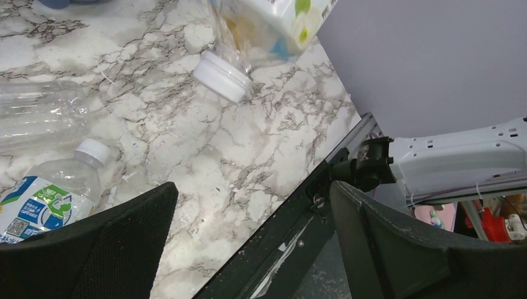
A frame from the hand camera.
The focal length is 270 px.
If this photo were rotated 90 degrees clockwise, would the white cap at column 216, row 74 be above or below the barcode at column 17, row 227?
below
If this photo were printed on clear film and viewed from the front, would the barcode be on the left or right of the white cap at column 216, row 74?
left
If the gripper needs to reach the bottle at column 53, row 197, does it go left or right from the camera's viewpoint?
left
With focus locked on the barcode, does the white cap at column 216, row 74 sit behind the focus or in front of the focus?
in front of the focus
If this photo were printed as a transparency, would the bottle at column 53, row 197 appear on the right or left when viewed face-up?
left
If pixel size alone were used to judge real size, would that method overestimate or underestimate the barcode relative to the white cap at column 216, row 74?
underestimate
